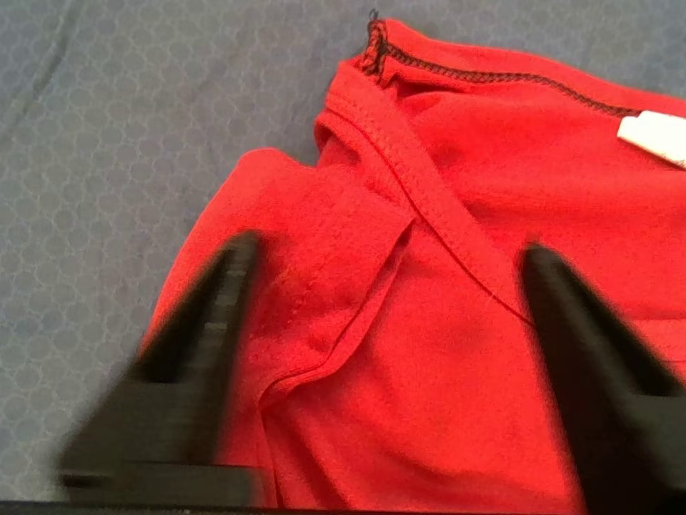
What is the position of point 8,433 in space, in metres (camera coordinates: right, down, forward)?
(-0.104, 0.055, 0.144)

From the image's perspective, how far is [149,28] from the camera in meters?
0.166

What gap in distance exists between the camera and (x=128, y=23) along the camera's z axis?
0.547 feet

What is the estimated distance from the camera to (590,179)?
0.153 meters

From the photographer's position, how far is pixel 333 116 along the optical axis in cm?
14.9

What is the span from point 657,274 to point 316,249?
11.9cm

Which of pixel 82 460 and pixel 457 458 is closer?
pixel 82 460

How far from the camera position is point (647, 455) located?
2.49 inches

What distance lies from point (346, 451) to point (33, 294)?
0.114 meters

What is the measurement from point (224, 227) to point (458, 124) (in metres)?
0.084

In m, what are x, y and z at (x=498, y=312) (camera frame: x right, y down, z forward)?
(0.050, 0.018, 0.147)

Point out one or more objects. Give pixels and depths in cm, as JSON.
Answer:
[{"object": "white neck tag", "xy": [672, 138], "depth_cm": 15.5}]

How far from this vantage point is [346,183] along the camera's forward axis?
0.140 meters

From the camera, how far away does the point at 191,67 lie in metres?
0.166

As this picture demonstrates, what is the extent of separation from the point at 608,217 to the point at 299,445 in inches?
4.94

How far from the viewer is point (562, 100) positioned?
160 millimetres

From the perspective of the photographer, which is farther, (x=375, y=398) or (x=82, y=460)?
(x=375, y=398)
